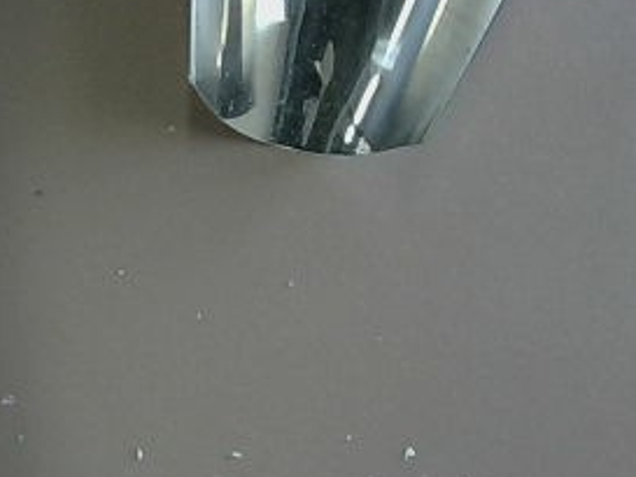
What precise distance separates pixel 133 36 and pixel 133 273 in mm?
69

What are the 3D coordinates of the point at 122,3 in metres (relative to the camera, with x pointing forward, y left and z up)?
(0.301, 0.056, 0.067)

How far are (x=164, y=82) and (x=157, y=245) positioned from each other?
0.156ft

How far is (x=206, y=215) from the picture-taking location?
31.3 cm

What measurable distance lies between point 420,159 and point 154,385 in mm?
103

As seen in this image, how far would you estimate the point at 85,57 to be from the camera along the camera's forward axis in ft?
0.991

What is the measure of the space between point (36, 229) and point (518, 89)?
0.479ft

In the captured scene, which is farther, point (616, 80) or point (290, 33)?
point (616, 80)

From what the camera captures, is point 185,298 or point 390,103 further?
point 185,298

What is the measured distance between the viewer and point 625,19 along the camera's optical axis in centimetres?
32.2

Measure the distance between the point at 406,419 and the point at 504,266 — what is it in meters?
0.054

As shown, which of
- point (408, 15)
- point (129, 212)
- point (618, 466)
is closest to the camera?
point (408, 15)

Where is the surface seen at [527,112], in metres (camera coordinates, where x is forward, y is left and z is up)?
(0.322, -0.060, 0.037)

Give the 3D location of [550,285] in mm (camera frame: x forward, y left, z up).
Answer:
(330, -68, -13)

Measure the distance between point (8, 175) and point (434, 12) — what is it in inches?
5.04

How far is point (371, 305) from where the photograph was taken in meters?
0.324

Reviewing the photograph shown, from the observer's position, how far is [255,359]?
321 mm

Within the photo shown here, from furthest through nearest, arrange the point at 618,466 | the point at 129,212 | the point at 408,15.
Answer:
1. the point at 618,466
2. the point at 129,212
3. the point at 408,15

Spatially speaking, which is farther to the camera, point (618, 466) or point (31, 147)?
point (618, 466)

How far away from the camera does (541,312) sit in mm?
331

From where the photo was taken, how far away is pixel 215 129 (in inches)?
12.22

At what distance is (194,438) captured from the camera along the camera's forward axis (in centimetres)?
32.2

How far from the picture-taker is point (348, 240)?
32.0cm
